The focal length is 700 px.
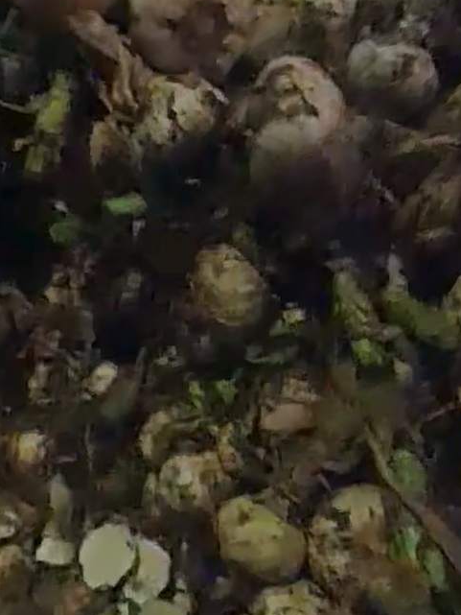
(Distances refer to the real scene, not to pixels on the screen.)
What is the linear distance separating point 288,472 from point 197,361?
0.10m

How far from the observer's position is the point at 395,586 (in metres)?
0.32

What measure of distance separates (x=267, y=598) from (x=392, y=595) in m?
0.06

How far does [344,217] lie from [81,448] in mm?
242

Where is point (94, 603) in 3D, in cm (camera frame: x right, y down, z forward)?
(-8.4, 18.3, 42.9)

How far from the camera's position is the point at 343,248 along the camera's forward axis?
0.36 metres

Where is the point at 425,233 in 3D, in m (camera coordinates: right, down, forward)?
(0.097, -0.037, 0.352)

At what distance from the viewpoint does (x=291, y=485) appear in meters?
0.35

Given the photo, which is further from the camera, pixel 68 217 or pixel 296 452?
pixel 68 217

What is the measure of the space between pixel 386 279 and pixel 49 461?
26.0 cm

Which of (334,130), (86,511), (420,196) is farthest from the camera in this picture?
(86,511)

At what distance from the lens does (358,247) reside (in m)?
0.36

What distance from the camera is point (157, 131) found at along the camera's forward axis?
1.117 ft

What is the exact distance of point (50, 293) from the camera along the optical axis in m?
0.51

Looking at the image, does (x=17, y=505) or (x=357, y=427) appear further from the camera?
(x=17, y=505)

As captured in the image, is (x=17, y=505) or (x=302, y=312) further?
(x=17, y=505)

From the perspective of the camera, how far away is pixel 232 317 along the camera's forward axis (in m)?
0.36

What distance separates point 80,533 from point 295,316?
21.7 centimetres

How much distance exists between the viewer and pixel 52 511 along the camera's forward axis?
0.47m

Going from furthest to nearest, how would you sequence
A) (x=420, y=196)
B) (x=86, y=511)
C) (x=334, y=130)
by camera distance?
(x=86, y=511) → (x=420, y=196) → (x=334, y=130)

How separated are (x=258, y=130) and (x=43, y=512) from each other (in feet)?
0.99

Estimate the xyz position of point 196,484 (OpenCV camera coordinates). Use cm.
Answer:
(-1.8, 9.7, 37.9)

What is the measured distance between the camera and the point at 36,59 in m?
0.39
